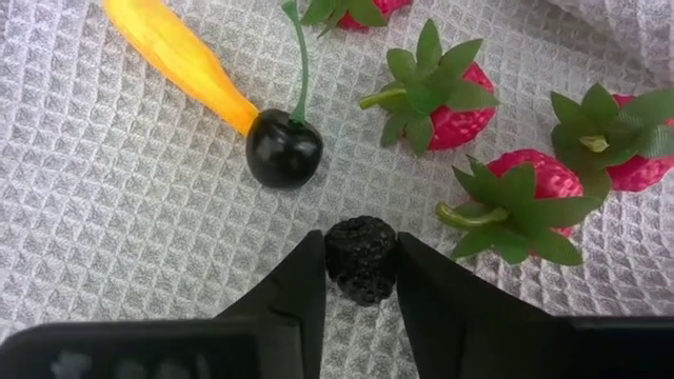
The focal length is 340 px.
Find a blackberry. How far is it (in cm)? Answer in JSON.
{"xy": [361, 237], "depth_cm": 9.5}
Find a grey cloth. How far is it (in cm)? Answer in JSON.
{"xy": [145, 232], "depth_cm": 10.9}
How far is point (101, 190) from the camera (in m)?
0.11
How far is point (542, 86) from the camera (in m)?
0.13
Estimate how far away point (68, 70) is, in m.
0.11
